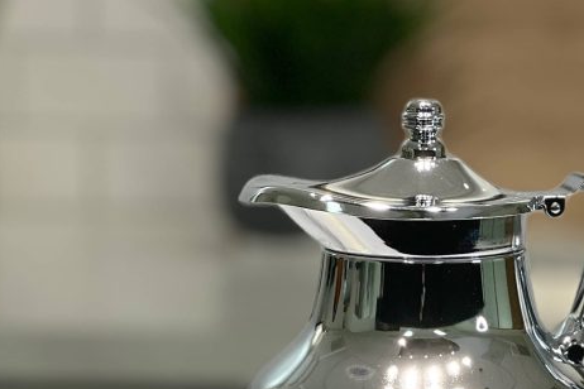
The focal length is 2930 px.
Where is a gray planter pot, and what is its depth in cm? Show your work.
Position in the image: (295, 153)
Opposite edges: (224, 181), (379, 120)
Span in pixels = √((379 − 224)² + (181 − 120)²) = 167 px
Actual span ≈ 13.8 cm
Distance = focal length × actual span / span in pixels = 2930 × 13.8 / 167 = 242.1 cm
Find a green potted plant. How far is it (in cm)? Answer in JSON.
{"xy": [305, 58], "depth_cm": 246.0}
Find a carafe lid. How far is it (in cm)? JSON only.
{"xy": [413, 201], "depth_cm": 100.5}
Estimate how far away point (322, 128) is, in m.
2.42
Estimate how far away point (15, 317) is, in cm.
210.9
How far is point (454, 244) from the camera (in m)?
1.01
